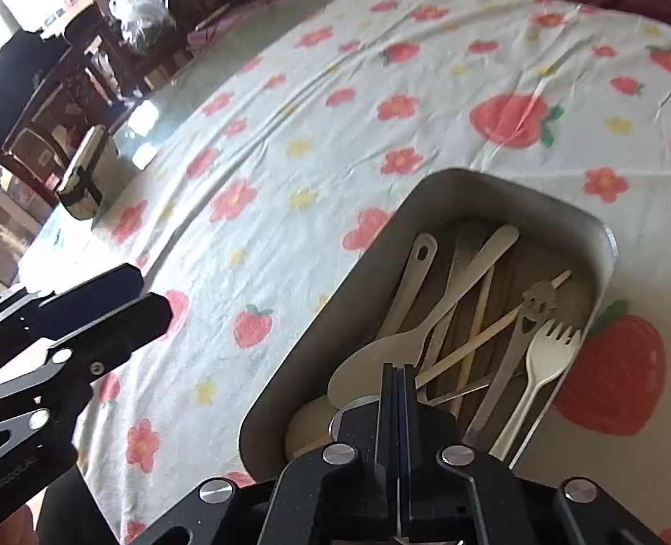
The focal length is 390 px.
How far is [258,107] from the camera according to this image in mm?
465

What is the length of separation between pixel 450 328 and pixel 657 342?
131 millimetres

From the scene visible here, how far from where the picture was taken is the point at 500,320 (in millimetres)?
209

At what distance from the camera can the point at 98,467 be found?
281mm

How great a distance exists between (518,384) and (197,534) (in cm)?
18.8

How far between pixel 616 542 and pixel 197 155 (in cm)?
51.4

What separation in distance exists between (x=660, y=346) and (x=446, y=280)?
5.66 inches

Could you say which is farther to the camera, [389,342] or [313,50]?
[313,50]

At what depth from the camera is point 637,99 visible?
258 millimetres

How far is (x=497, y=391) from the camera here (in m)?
0.196

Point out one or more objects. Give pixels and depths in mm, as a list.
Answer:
- metal tray (449,186): 226 mm
- smiley handle (517,341): 201 mm
- pale plastic fork (547,359): 175 mm
- small container (89,170): 509 mm

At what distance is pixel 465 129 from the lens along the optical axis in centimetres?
31.0

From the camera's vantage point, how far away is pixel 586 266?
7.78 inches

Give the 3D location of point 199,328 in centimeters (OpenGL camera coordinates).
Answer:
(-11.4, -4.5, -30.9)

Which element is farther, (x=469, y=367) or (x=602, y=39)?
(x=602, y=39)

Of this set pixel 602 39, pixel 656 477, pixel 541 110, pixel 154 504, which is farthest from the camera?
pixel 602 39

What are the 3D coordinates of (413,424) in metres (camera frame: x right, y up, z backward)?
(0.018, -0.037, -0.089)

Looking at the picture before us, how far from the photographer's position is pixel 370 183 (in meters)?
0.317
